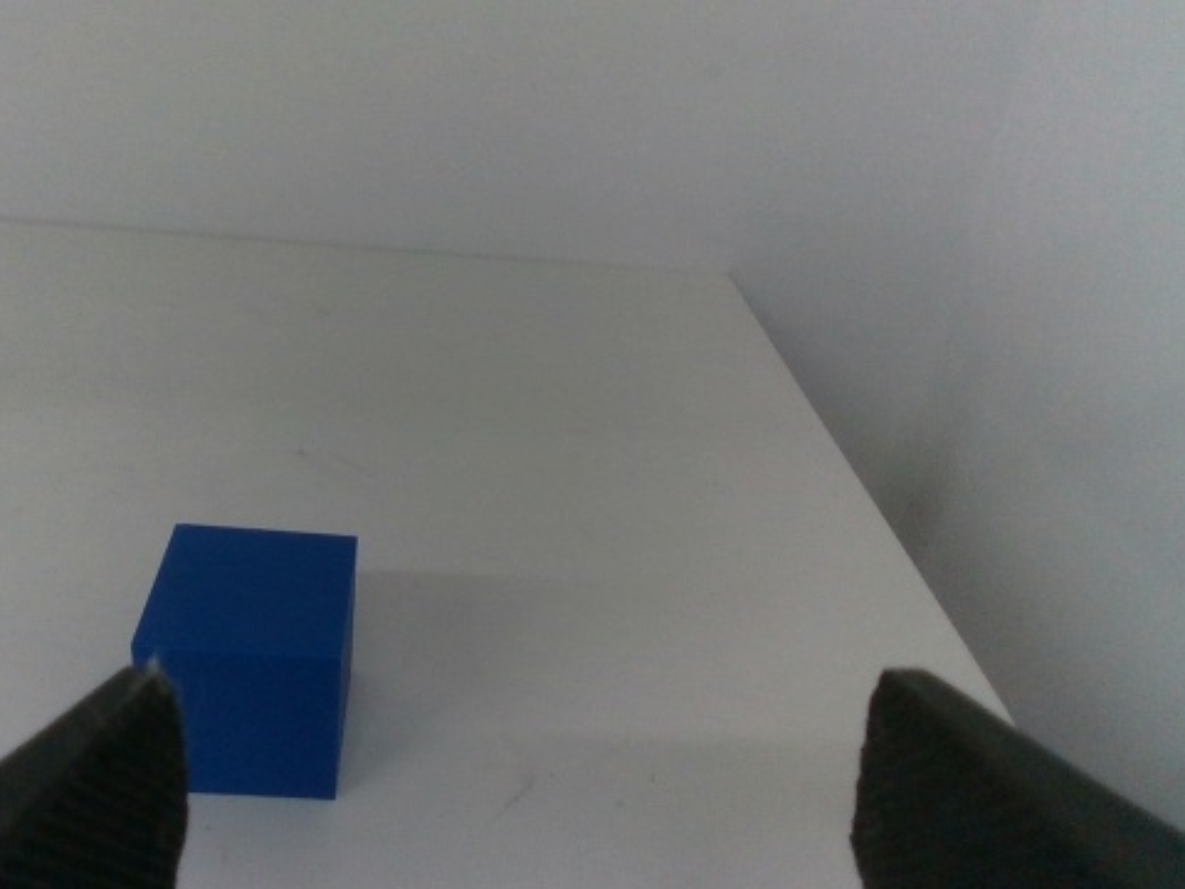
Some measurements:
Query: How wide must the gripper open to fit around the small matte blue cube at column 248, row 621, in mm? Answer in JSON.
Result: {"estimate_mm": 52}
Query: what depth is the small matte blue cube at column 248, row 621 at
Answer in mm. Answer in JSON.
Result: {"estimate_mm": 276}
